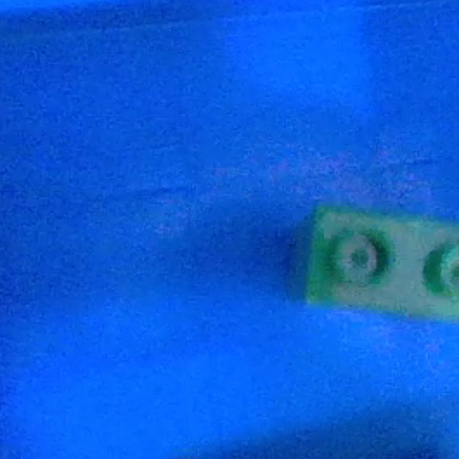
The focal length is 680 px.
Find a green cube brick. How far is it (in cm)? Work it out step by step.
Position in the image: (425, 267)
Edge pixels: (394, 313), (406, 216)
Size in pixels = √((406 - 394)² + (313 - 216)²) = 98 px
Physical size ≈ 1.4 cm
Depth = focal length × physical size / size in pixels = 680 × 1.4 / 98 = 9.7 cm
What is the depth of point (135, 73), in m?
0.135
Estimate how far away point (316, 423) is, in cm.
14.1
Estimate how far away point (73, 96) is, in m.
0.133
